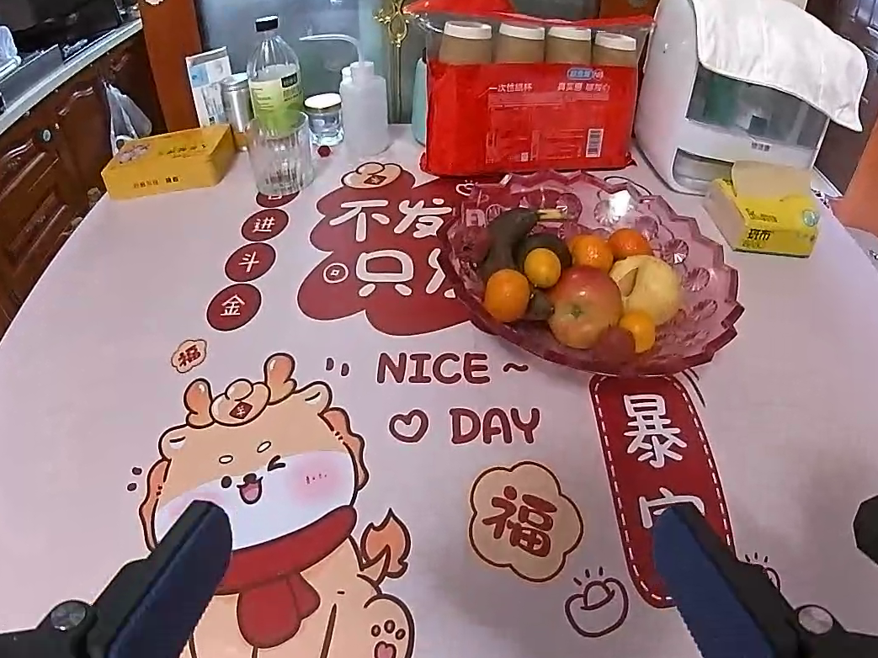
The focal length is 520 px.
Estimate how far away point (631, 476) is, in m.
0.362
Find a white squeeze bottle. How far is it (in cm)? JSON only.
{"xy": [362, 89], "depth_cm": 58.7}
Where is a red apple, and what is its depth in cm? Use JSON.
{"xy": [587, 298], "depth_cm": 40.2}
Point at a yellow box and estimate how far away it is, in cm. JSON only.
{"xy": [194, 157], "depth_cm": 58.3}
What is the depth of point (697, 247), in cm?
45.2
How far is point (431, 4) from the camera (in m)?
0.478
